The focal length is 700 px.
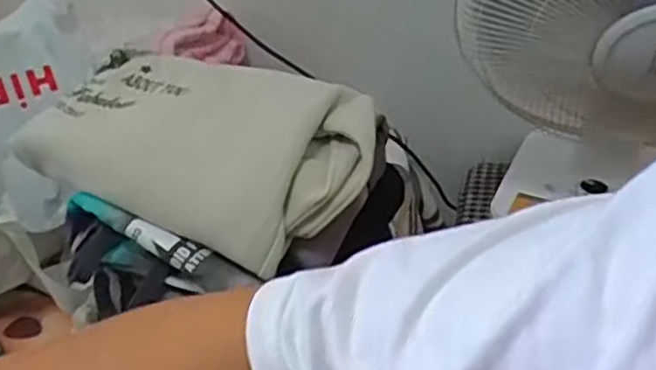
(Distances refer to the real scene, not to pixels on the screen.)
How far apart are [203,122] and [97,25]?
0.492 metres

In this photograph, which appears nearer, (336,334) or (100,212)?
(336,334)

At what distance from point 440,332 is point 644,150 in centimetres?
85.7

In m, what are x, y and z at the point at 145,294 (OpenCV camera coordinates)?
(-0.163, 0.097, 0.620)

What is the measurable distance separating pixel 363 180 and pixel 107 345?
0.320 metres

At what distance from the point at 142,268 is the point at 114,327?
0.923 feet

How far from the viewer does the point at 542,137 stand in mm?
896

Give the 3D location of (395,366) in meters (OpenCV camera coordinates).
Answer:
(0.023, 0.063, 0.242)

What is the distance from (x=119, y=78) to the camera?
68.8 cm

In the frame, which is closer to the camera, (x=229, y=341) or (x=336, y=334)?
(x=336, y=334)

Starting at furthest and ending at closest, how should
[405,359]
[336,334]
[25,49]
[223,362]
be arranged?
[25,49] > [223,362] > [336,334] > [405,359]

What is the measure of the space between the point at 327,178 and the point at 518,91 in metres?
0.405

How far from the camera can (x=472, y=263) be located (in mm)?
250

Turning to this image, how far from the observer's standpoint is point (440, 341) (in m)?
0.232

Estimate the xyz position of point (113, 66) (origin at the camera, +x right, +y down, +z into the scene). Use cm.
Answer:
(-21.8, -12.0, 71.0)

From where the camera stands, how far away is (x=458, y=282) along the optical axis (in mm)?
247

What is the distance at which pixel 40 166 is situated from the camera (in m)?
0.644

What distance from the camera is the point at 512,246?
0.245 metres

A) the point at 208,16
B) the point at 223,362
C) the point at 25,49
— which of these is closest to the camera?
the point at 223,362

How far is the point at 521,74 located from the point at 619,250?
679mm

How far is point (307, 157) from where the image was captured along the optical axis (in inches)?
24.04

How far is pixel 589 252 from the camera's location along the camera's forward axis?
206 mm

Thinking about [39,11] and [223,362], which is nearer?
[223,362]
